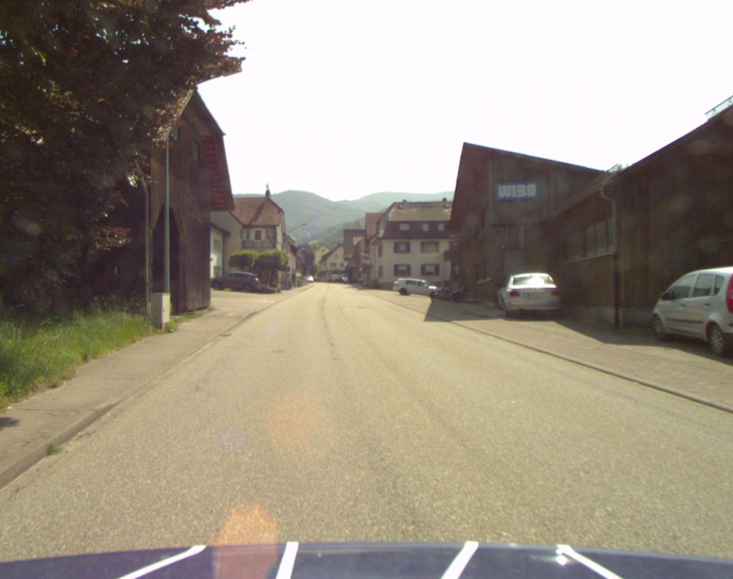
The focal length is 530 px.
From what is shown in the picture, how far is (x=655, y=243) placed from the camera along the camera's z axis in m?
15.0

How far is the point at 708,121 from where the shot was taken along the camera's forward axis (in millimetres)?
14292

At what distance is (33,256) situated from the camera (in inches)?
252

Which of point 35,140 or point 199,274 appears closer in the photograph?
point 35,140

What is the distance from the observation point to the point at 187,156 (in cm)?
1801

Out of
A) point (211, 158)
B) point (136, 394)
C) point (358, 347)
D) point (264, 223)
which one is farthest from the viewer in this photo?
point (264, 223)

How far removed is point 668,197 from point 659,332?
4330 millimetres

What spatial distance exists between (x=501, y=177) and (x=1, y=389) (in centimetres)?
2089

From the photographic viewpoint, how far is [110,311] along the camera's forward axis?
13.2 metres

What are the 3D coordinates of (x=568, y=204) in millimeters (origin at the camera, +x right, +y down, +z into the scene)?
(7048, -3085, 20421)

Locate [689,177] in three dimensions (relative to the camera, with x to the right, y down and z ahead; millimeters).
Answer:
(8065, -2897, 14892)

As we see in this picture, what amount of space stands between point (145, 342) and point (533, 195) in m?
17.1

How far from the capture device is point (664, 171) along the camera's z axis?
14989 mm

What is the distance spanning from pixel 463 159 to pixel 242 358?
58.9 ft

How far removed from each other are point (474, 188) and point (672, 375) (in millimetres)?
22973

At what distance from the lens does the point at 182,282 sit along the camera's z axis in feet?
59.1

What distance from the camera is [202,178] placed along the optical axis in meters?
20.3

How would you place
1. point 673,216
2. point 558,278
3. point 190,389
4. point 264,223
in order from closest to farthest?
point 190,389 < point 673,216 < point 558,278 < point 264,223

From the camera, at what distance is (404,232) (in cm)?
7056

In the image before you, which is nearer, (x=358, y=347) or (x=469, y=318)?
(x=358, y=347)

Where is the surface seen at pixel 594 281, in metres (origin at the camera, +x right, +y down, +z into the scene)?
(6.92, -0.29, 17.81)

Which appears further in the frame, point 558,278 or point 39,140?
point 558,278

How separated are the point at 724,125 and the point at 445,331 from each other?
331 inches
